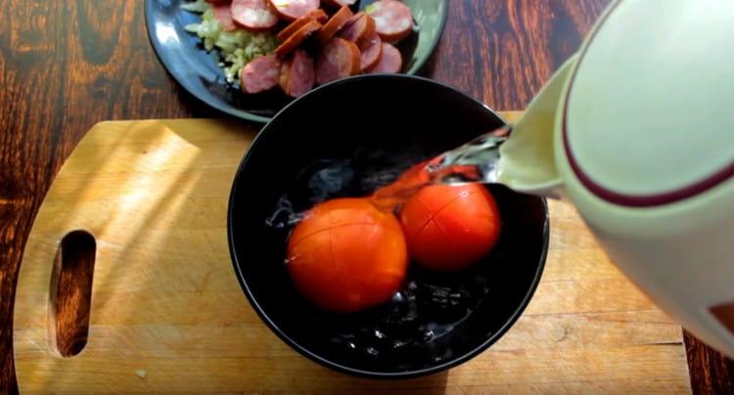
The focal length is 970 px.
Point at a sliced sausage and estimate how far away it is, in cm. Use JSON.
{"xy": [301, 22], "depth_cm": 66.9}
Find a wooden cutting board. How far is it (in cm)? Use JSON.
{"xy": [229, 342], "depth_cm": 60.0}
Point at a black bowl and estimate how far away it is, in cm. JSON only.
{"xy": [357, 163], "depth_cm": 63.3}
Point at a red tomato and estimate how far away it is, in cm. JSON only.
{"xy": [347, 255], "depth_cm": 56.9}
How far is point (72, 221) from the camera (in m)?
0.63
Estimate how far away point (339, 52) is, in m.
0.67
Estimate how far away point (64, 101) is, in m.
0.69
